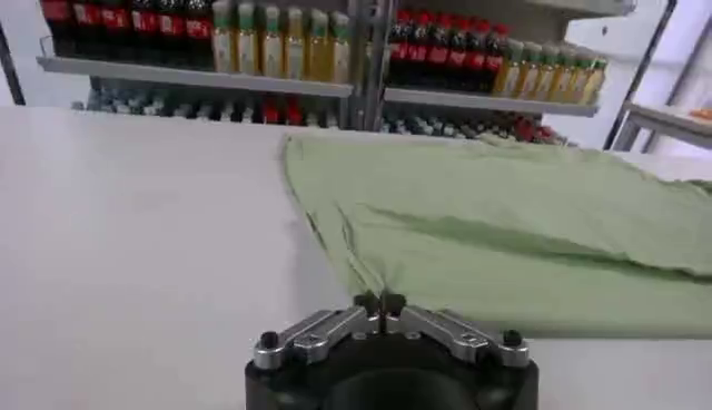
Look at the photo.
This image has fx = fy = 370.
The z-distance from the camera to the spot at (555,316) is 24.1 centimetres.
The camera is separated from the spot at (679,19) by 203.8 centimetres.
The depth of the spot at (621,296) is 27.7 centimetres.
The distance from the camera to the spot at (655,39) exceeds that to the spot at (124,296) by 103.8 centimetres.
The distance between the lens and the spot at (237,29) is 110.4 centimetres.
The spot at (177,214) is at a depth of 29.4 centimetres.
